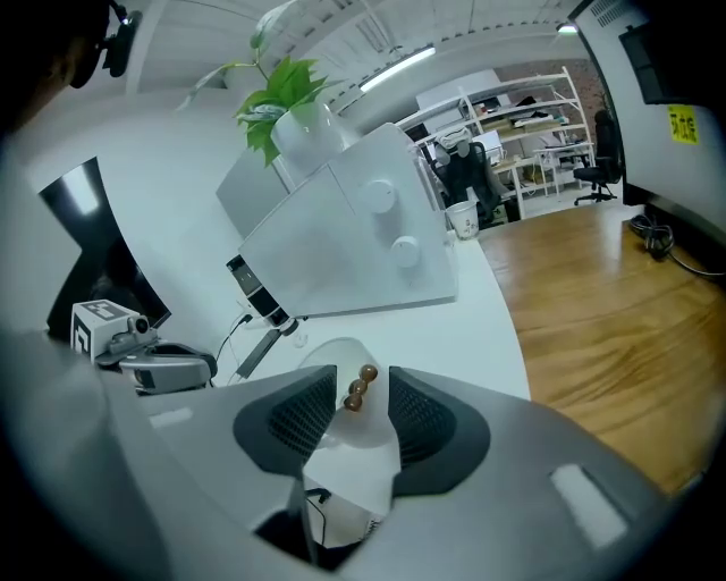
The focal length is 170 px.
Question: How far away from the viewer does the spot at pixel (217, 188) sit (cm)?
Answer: 83.5 centimetres

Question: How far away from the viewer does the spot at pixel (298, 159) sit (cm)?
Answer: 19.4 centimetres

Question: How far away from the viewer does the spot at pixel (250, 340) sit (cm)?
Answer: 52.9 centimetres

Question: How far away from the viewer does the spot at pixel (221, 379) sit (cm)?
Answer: 40.0 centimetres

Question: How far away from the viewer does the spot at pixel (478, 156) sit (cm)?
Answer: 110.9 centimetres

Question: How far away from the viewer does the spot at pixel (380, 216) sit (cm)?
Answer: 21.2 centimetres

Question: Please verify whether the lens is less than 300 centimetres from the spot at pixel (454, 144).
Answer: yes

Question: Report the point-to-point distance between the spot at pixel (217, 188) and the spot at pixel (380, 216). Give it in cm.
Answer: 130.3 centimetres

